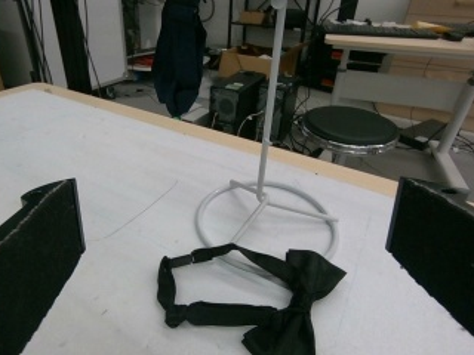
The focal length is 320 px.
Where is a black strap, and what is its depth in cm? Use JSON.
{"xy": [282, 336], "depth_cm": 20.8}
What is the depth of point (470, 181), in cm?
157.4
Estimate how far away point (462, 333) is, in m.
0.224
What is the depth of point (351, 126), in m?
1.070
